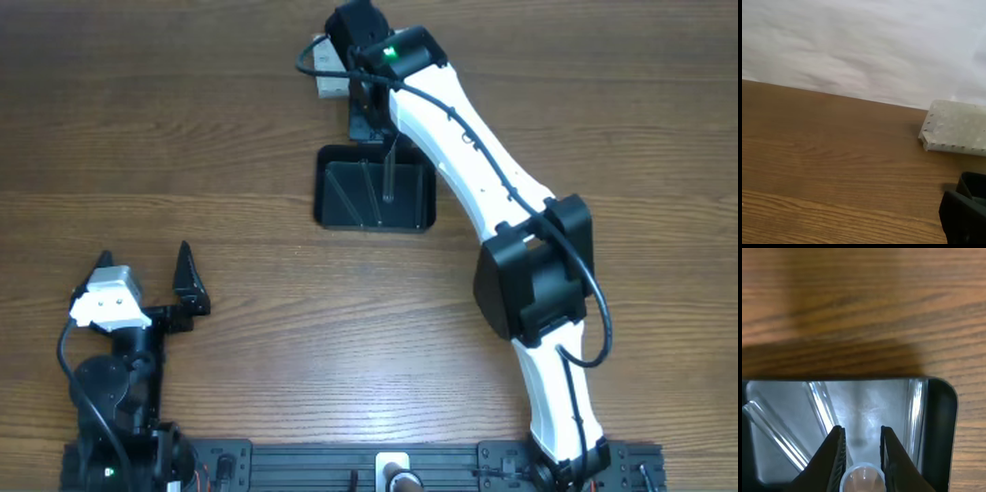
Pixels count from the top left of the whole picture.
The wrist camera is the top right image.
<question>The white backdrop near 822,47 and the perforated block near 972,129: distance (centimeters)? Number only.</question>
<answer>39.7</answer>
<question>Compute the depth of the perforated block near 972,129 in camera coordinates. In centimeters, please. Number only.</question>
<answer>47.9</answer>
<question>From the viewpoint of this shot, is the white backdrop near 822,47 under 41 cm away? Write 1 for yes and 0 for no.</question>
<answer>0</answer>
